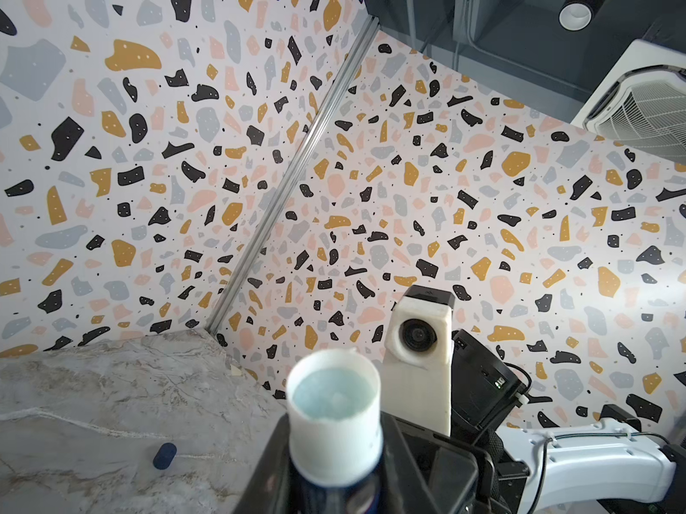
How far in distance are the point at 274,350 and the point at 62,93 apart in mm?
657

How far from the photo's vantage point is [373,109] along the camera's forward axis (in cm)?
81.3

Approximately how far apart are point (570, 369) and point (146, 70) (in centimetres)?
95.8

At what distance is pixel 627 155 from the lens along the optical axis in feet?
2.151

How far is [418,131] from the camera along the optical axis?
784mm

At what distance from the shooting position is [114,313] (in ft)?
1.956

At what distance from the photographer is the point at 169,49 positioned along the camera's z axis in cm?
46.4

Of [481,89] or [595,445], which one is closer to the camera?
[595,445]

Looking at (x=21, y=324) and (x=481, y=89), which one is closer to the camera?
(x=21, y=324)

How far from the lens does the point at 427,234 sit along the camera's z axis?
75.3cm

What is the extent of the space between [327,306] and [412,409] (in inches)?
24.93

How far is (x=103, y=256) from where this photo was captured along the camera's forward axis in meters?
0.523

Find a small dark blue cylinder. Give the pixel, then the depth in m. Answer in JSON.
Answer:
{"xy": [165, 455], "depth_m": 0.428}

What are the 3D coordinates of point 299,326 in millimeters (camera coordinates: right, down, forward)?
(-124, 187, 813)

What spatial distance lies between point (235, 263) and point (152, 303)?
236mm

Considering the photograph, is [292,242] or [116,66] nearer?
[116,66]

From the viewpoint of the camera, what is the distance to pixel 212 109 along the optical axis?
56.6cm

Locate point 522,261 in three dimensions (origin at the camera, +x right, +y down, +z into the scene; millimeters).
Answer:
(425, 11, 685)
